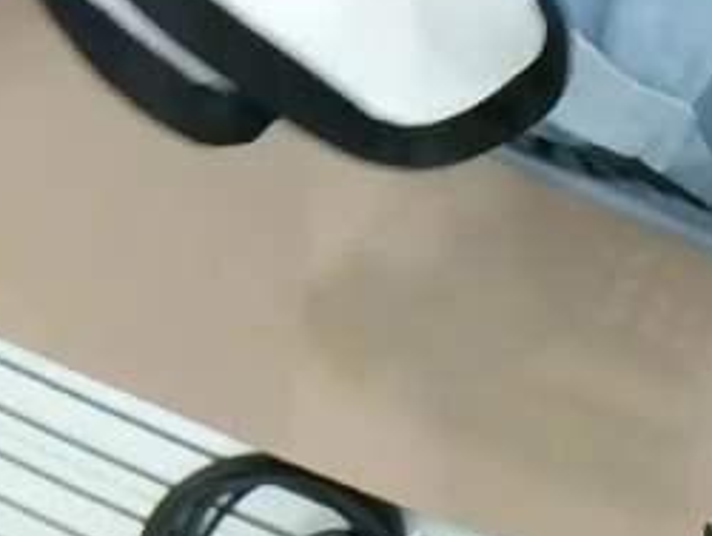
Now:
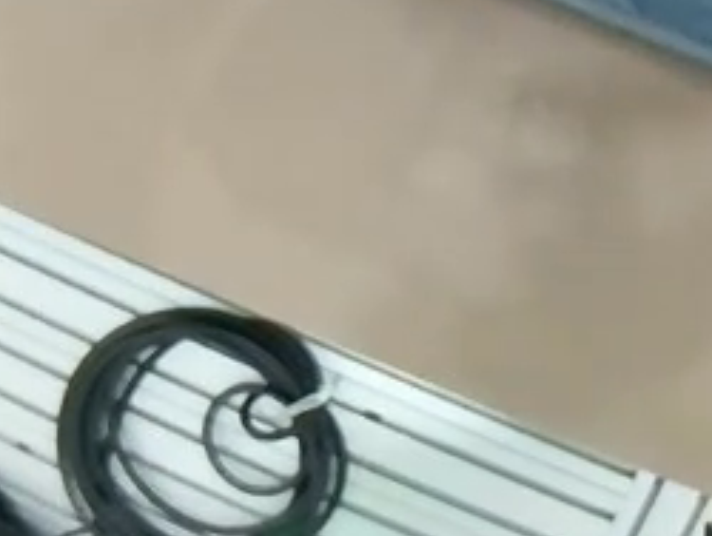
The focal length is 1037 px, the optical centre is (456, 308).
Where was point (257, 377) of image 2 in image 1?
[344, 523]
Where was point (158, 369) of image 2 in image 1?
[238, 511]
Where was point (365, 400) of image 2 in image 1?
out of view
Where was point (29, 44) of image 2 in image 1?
[128, 224]
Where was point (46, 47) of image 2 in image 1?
[147, 228]
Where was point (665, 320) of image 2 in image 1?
out of view
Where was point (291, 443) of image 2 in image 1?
out of view
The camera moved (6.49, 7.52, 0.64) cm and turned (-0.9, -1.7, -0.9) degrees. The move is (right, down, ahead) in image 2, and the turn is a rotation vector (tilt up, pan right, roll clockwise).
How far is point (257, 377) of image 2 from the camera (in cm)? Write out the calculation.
Same point in image 1: (344, 523)
Lens distortion: small
With the camera's turn undone = (344, 523) rotated by (0.9, 1.7, 0.9) degrees = (372, 504)
Shift in y = 504 - 377 = 127 px
Pixels from centre = 504 - 308 = 196 px
Depth = (focal length * move down - pixels from centre * move ahead) / shift = (1037 * 7.52 - 196 * 0.64) / 127 = (7798.24 - 125.44) / 127 = 7672.8 / 127 = 60.4 cm
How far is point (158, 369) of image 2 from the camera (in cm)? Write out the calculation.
Same point in image 1: (238, 511)
Lens distortion: too large to triangulate
Depth ≈ 61.2 cm
